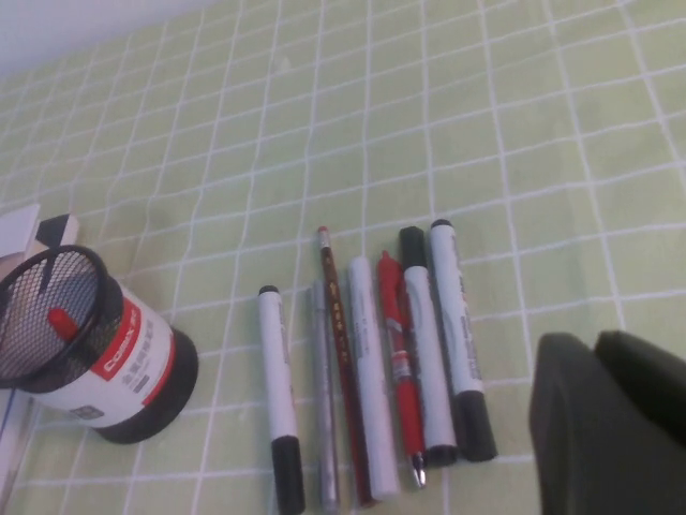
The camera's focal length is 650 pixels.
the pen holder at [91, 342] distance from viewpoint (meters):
0.34
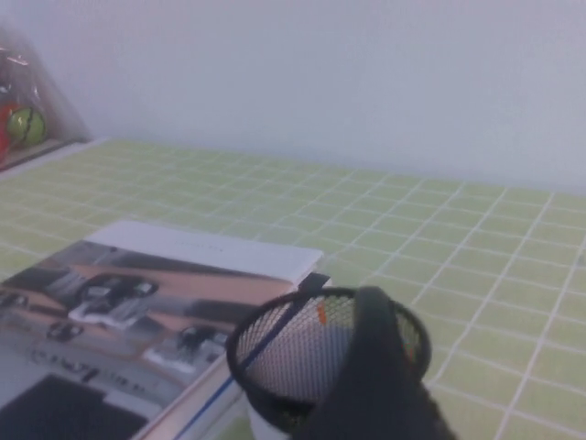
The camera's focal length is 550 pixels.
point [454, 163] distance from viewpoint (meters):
0.67
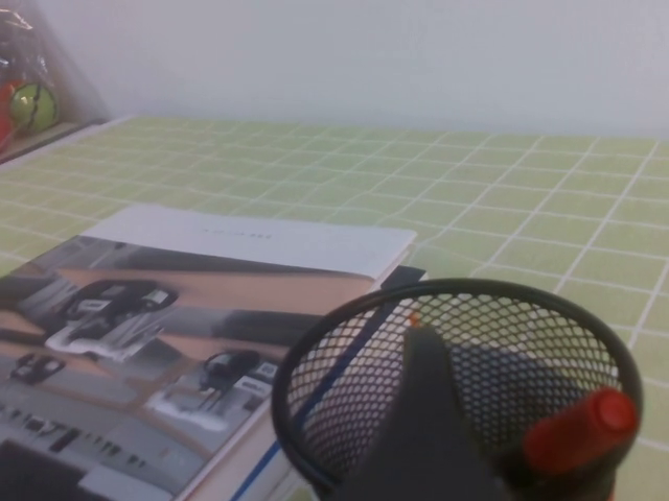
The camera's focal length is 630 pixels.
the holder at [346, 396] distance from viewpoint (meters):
0.21
